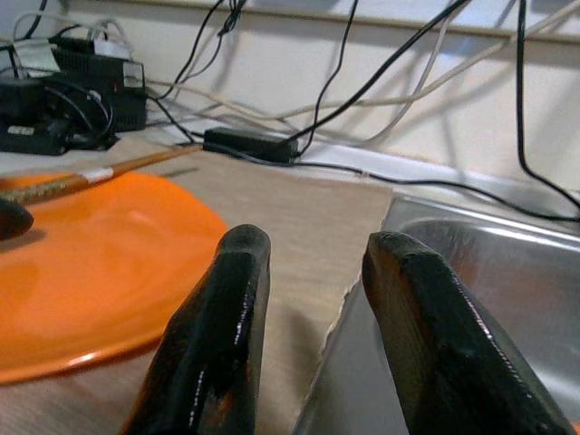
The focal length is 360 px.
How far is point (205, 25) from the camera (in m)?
0.56
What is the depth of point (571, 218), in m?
0.44
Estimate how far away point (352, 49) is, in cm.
50.1
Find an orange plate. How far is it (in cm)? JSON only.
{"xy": [111, 256], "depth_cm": 20.7}
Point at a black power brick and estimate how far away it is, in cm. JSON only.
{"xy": [266, 147], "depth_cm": 52.0}
